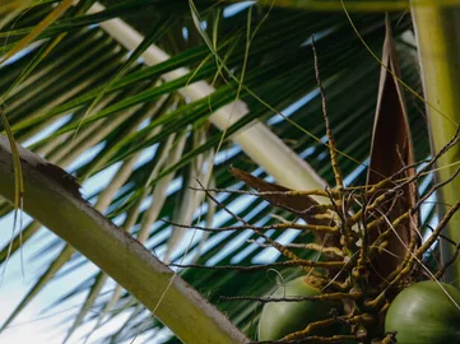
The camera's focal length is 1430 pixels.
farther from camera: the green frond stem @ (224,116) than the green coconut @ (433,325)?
Yes
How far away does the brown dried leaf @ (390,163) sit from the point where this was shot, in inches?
Roughly 126.8 inches from the viewpoint.
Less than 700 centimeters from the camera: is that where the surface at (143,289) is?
Yes
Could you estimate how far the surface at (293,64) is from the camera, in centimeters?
Somewhere near 394.3 centimeters.
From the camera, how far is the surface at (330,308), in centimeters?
Looks like 297.5 centimeters.
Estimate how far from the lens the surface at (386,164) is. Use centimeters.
Depth: 322.1 centimeters.
